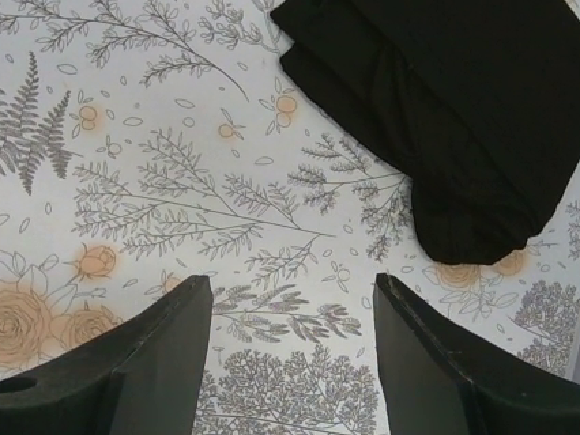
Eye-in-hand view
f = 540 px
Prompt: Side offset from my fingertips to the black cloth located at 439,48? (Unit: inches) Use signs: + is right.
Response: 4

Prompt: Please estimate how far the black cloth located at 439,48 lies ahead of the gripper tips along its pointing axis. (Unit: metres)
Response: 0.22

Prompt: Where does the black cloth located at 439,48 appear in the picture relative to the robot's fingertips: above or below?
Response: above

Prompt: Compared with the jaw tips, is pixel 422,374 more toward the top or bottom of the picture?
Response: bottom

